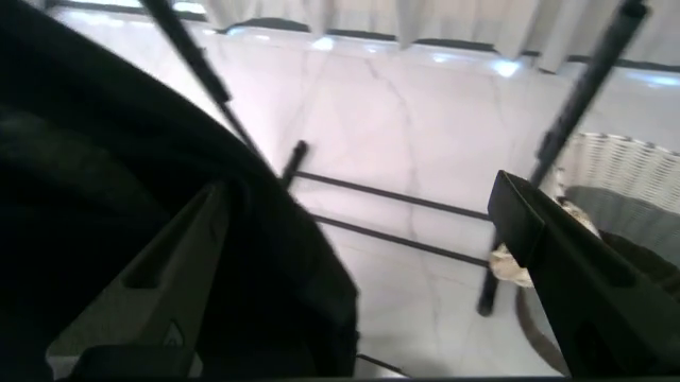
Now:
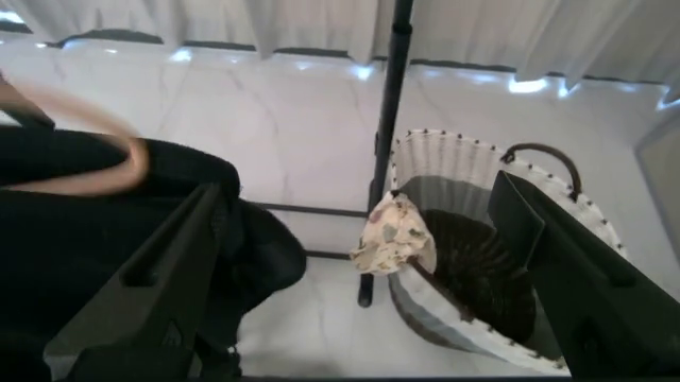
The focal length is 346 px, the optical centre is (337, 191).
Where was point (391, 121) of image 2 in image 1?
[575, 119]
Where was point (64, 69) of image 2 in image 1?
[226, 53]
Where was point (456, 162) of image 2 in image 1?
[635, 176]
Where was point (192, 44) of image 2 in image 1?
[336, 32]
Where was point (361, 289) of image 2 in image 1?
[484, 296]
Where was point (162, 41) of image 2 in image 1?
[309, 30]
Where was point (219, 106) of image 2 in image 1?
[354, 93]
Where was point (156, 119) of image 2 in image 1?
[297, 101]
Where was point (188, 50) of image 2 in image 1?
[331, 38]
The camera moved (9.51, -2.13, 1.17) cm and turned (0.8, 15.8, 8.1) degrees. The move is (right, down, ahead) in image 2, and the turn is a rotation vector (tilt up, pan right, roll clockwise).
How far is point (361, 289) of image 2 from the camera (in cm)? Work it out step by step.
Match in image 1: (484, 296)
Lens distortion: small
Without the rotation = (484, 296) rotated by (-0.8, -15.8, -8.1) degrees = (394, 279)
Shift in x = 394 - 361 = 33 px
Pixels from centre = 394 - 337 = 57 px
Depth = (focal length * move right - pixels from centre * move ahead) / shift = (346 * 9.51 - 57 * 1.17) / 33 = (3290.46 - 66.69) / 33 = 3223.77 / 33 = 97.7 cm
